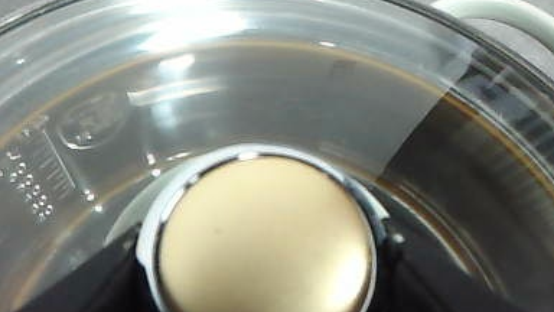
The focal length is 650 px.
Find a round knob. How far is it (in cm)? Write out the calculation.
Position in the image: (267, 246)
Opposite edges: (157, 262), (372, 262)
Size in the image = 372 - 157 = 215 px
Physical size ≈ 3.6 cm
Distance = focal length * physical size / size in the image = 650 * 3.6 / 215 = 10.9 cm
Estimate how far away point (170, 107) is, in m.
0.22
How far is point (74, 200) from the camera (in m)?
0.22
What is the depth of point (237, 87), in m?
0.22
